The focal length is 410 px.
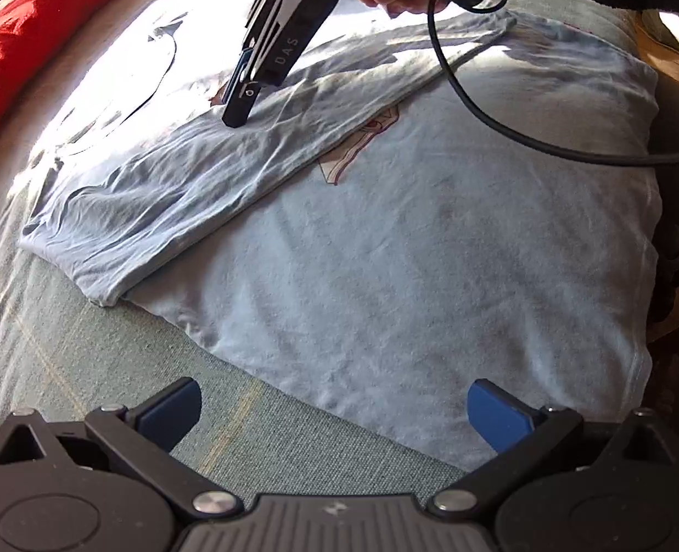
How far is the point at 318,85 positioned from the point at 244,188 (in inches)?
4.04

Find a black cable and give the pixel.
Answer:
(504, 129)

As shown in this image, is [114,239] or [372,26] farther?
[372,26]

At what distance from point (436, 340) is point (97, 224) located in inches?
10.32

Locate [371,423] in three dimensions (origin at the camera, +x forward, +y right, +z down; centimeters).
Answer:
(18.5, 1.5, 6.9)

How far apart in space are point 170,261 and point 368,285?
0.129 metres

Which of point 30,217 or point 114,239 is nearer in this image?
point 114,239

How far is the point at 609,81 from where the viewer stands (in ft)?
0.835

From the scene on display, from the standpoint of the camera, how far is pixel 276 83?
0.758ft

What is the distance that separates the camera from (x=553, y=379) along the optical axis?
182mm

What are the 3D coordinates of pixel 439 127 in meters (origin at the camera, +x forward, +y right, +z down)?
(0.253, 0.066, -0.098)

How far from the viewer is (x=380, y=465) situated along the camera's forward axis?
0.179m

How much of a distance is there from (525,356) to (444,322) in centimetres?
4.6

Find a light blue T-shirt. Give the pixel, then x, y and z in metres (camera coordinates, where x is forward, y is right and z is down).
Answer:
(422, 256), at (0.217, 0.045, -0.011)

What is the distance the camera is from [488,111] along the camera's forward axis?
0.823 ft

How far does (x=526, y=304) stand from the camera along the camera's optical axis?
0.199 meters

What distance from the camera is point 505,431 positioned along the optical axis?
0.113m

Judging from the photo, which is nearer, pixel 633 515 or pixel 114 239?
pixel 633 515

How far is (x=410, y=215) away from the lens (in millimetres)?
229
